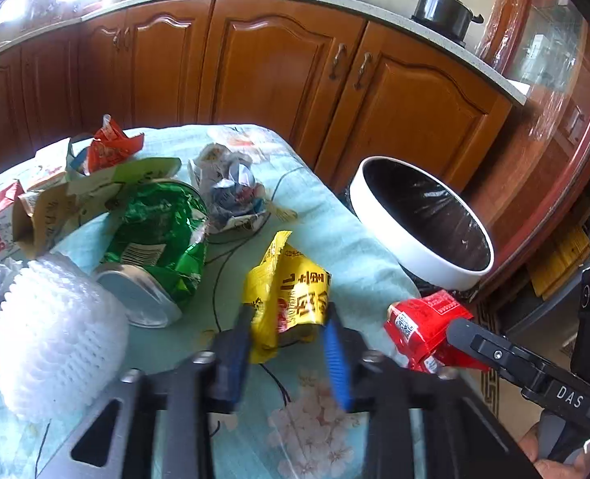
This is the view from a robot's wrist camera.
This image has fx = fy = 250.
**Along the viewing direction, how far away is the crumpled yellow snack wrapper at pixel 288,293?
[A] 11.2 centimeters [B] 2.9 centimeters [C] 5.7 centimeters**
A

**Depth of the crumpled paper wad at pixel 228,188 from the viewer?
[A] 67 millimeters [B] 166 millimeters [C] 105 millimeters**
B

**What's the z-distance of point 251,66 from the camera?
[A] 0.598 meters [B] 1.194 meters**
A

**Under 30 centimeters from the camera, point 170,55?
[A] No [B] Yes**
A

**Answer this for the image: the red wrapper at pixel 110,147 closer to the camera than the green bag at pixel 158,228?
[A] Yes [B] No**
B

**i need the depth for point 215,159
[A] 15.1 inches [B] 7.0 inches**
B

